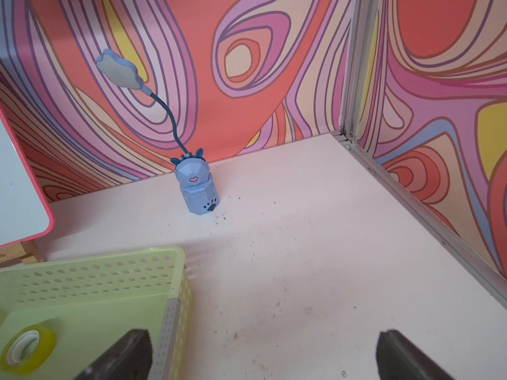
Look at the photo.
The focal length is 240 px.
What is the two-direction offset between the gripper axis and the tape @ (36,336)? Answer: left by 30.8 centimeters / down by 19.1 centimeters
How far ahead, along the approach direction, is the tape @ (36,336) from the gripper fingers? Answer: 14.3 centimeters
